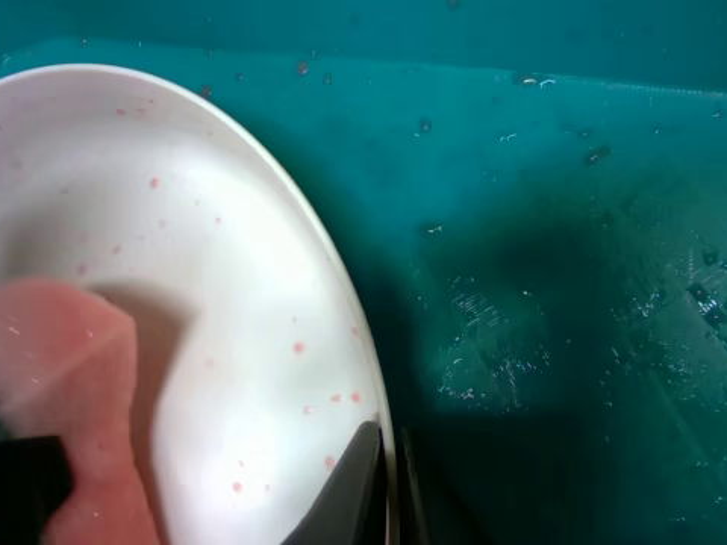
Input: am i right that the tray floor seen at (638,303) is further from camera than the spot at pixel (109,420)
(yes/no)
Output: no
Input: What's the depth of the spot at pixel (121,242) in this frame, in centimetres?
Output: It's about 13.3 centimetres away.
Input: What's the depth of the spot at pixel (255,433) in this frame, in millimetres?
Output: Looks like 113 millimetres.
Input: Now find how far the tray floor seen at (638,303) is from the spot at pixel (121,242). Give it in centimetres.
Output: Looks like 12.4 centimetres.
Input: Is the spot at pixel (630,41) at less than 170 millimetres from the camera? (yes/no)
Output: yes
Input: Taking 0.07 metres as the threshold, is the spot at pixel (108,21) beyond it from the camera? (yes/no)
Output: yes
